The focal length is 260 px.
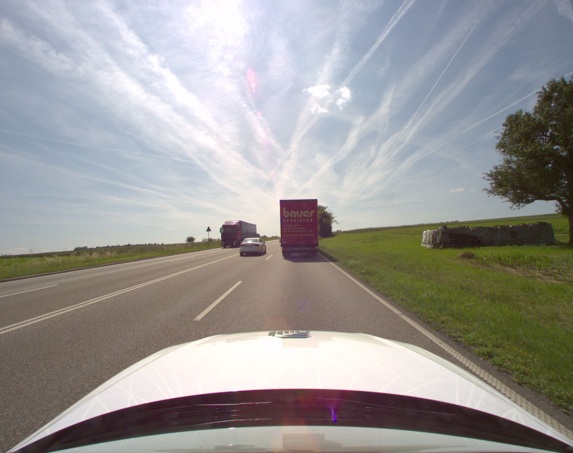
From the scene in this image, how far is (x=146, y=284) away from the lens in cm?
832

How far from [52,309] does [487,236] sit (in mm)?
25960

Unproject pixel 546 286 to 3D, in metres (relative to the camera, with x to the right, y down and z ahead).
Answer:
(6.38, 1.47, 6.29)

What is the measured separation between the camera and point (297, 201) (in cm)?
1708

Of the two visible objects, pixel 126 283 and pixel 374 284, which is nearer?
pixel 374 284

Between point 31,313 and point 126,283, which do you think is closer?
point 31,313

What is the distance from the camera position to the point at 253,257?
1865cm

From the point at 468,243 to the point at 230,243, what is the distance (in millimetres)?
29644

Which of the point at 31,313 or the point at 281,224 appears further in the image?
the point at 281,224

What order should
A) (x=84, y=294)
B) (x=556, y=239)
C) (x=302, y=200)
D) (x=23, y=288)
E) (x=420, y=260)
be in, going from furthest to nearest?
1. (x=556, y=239)
2. (x=302, y=200)
3. (x=420, y=260)
4. (x=23, y=288)
5. (x=84, y=294)

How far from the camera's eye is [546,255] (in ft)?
44.7

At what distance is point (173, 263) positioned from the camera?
50.6ft

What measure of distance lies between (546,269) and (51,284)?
1911 centimetres

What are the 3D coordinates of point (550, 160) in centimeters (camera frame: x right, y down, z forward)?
(1829, -452, 1797)

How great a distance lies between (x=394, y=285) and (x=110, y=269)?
1366 centimetres

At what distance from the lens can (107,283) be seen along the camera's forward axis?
8.85 meters

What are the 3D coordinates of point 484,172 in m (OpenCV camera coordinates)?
(16.59, -4.43, 21.67)

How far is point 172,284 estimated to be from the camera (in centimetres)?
829

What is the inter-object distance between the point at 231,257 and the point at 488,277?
14563 millimetres

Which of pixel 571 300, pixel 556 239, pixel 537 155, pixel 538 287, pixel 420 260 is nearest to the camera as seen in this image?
pixel 571 300

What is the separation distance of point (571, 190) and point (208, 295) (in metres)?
24.2

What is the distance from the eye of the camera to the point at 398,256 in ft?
47.3

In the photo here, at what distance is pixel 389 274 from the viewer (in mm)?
8738
